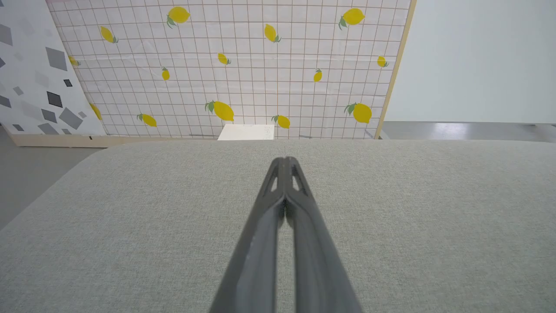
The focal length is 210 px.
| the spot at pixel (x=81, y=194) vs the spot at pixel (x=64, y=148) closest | spot at pixel (x=81, y=194) |
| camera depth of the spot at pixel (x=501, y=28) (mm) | 848 |
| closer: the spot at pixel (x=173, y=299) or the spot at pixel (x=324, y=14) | spot at pixel (x=173, y=299) |
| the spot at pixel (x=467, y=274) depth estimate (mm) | 195 |
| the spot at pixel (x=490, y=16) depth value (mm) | 826 |
